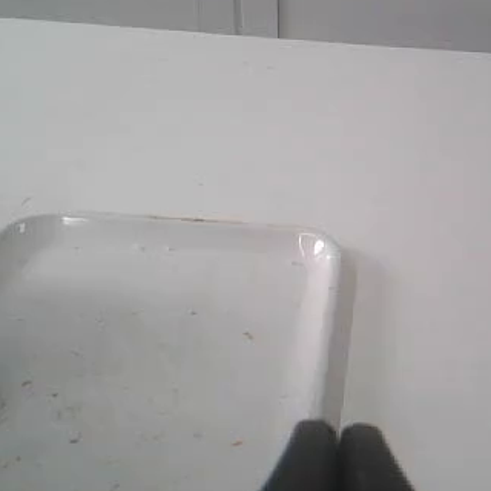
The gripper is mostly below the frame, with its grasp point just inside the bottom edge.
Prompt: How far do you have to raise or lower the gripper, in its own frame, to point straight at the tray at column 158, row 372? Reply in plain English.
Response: In gripper coordinates, the vertical correction needed to align with the tray at column 158, row 372 is 4.0 inches down.

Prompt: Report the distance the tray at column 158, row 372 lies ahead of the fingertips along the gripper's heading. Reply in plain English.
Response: Ignoring sideways offset, the tray at column 158, row 372 is ahead of the fingertips along the gripper's axis by 9.0 inches.

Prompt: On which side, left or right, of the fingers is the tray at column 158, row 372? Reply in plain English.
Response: Measured against the claw, the tray at column 158, row 372 lies left.

